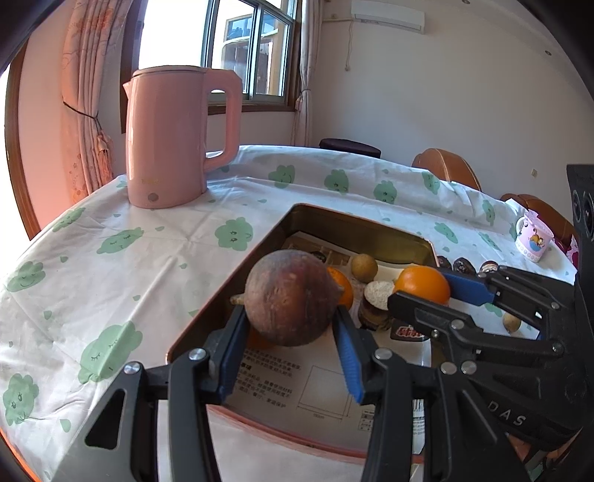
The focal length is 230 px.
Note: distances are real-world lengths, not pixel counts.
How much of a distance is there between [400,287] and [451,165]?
1484 millimetres

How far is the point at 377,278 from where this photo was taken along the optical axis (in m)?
0.217

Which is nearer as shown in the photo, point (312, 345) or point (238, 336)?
point (238, 336)

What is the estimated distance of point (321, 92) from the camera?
2.040 meters

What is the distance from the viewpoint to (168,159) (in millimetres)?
270

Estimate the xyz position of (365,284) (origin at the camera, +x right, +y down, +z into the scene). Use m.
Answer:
(0.071, 0.030, 0.208)

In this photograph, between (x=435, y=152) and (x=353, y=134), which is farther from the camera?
(x=353, y=134)

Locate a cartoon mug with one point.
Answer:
(532, 241)

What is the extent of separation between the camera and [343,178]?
38.4cm

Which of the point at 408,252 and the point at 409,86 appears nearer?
the point at 408,252

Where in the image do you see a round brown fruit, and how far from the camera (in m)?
(291, 297), 0.094 m

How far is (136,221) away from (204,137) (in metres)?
0.163

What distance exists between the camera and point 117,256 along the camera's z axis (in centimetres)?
20.3

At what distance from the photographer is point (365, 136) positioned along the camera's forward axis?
2149 mm

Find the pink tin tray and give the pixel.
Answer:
(356,226)

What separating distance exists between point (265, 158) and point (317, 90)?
2.361 m

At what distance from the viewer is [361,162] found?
15.63 inches

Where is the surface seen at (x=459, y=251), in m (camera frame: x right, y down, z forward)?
(0.258, -0.003, 0.278)

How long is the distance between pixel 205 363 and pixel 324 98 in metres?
2.698

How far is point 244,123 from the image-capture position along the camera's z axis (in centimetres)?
144.3
